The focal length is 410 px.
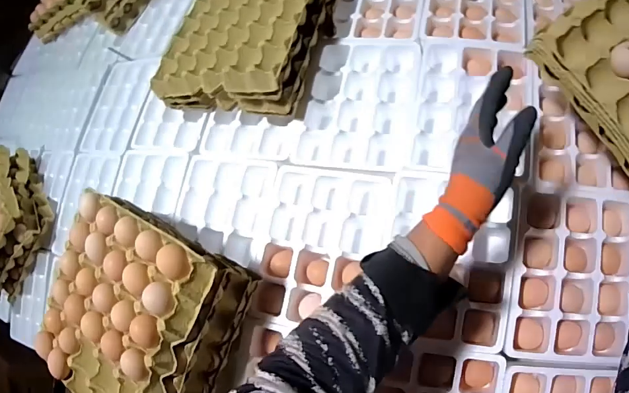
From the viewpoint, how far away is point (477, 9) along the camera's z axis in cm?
64.3

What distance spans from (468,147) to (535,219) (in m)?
0.234

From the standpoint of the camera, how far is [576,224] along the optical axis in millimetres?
501

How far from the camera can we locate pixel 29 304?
796 mm

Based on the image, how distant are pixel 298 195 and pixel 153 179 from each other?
0.289m

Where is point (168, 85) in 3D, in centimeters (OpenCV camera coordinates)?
(-26.7, -19.6, 67.7)

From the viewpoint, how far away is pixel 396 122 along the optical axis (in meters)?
0.674

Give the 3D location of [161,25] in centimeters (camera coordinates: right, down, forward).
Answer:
(-39.5, -42.1, 89.9)

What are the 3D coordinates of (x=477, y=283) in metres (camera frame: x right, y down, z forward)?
(0.224, 0.122, 0.521)

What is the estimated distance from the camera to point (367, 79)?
0.714 meters

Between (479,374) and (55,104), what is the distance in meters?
1.198

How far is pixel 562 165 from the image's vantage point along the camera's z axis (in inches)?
20.65

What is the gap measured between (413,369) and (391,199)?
0.869 feet

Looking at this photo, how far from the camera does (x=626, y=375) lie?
0.311m

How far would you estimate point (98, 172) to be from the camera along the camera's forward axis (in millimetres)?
816

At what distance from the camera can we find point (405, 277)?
0.342 m
